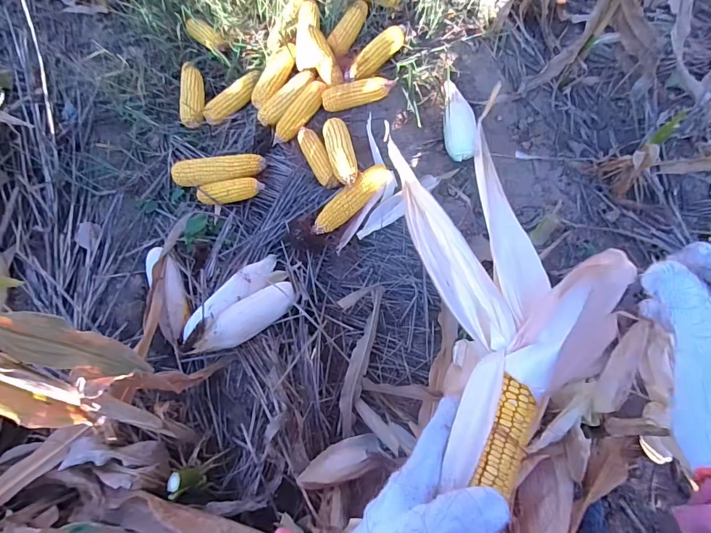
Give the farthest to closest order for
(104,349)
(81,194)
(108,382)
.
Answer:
(81,194) > (104,349) > (108,382)

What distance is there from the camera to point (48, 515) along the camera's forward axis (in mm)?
589

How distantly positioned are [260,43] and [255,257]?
556 millimetres

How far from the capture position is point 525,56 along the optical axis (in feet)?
3.48

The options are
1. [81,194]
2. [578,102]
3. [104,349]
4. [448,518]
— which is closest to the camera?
[448,518]

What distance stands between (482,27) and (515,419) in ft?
3.54

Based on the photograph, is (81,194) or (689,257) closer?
(689,257)

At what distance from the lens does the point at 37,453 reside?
60.3cm

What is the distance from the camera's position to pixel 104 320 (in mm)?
774

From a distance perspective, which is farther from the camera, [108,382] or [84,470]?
[84,470]

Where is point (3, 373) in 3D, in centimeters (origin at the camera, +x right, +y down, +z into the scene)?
(-32.4, 9.9, 37.4)

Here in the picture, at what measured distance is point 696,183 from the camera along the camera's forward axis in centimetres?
96.7

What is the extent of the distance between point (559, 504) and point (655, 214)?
25.59 inches

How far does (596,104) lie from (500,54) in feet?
0.89

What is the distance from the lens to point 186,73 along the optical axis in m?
0.99

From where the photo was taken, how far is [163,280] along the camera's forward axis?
77.3 cm

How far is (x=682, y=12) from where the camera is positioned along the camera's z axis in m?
0.79

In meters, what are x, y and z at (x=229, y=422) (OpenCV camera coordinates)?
(-0.228, 0.284, 0.736)

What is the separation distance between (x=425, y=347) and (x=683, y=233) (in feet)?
1.73

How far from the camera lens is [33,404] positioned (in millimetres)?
464

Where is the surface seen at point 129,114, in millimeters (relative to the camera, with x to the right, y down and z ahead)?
(-533, -358, 955)

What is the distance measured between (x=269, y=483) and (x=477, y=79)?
983 mm

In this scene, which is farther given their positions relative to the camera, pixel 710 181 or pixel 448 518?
pixel 710 181
